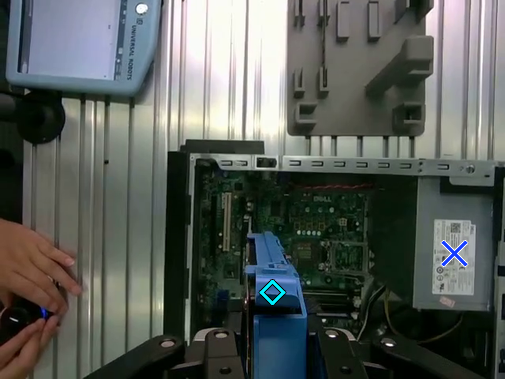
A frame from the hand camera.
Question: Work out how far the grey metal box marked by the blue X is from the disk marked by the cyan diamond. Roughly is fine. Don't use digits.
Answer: Two hundred eighty-two millimetres.

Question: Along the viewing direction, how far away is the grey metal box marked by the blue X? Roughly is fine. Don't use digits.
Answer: Three hundred twenty-two millimetres.

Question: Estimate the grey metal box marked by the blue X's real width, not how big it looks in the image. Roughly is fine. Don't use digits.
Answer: One hundred forty-seven millimetres.

